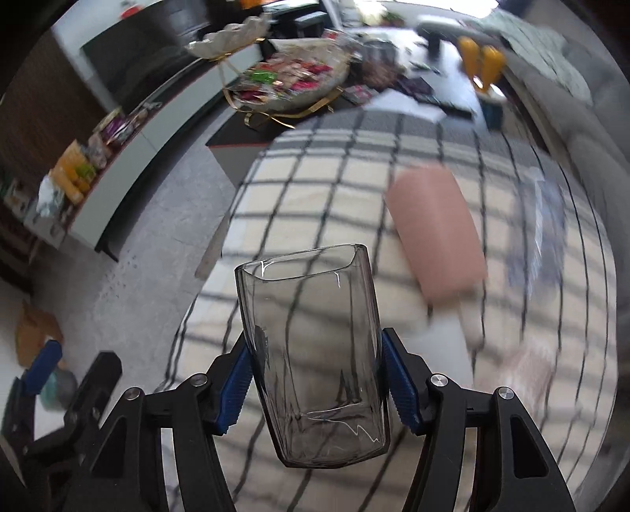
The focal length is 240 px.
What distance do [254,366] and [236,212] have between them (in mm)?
237

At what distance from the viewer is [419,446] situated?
0.155 meters

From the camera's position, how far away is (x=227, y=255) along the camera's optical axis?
0.263m

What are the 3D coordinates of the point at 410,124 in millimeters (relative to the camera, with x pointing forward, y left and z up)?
(299, -138, 221)

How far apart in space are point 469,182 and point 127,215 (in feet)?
5.517

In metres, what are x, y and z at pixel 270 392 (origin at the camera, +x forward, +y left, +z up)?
(0.091, 0.020, -0.050)

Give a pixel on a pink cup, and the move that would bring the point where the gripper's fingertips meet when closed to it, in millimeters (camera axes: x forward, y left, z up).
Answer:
(433,232), offset (42, -87, 66)

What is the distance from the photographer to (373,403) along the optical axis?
3.50 inches

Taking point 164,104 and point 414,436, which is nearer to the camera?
point 414,436

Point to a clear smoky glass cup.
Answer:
[310, 335]

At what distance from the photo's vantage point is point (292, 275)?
10.0 centimetres

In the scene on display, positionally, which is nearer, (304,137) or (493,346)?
(493,346)

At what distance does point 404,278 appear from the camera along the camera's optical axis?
0.712 feet

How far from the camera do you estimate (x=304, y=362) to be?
0.092 metres

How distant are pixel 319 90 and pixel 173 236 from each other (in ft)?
3.003

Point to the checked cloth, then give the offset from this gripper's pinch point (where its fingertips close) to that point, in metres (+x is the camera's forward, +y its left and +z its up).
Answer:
(338, 166), offset (0.156, -0.024, 0.169)

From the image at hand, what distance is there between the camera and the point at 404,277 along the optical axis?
0.218 meters

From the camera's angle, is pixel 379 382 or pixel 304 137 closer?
pixel 379 382

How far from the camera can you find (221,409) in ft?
0.204

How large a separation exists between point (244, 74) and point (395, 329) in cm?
65.1
